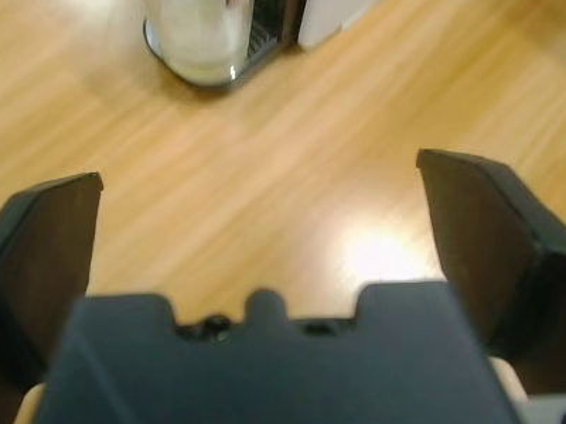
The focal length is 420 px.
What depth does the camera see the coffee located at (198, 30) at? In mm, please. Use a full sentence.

The coffee located at (198, 30) has a depth from the camera of 243 millimetres.

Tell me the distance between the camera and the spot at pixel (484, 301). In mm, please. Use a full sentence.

Along the camera's viewing axis, the spot at pixel (484, 301) is 92 millimetres out.

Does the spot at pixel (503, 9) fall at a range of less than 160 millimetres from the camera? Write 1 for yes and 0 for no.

0

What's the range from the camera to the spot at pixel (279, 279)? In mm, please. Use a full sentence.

The spot at pixel (279, 279) sits 283 millimetres from the camera.

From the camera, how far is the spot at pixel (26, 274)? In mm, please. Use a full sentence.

The camera is separated from the spot at pixel (26, 274) by 81 millimetres.

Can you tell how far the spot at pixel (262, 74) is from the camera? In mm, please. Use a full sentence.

The spot at pixel (262, 74) sits 325 millimetres from the camera.

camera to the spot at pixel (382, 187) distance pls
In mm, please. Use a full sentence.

The camera sees the spot at pixel (382, 187) at a depth of 313 millimetres.

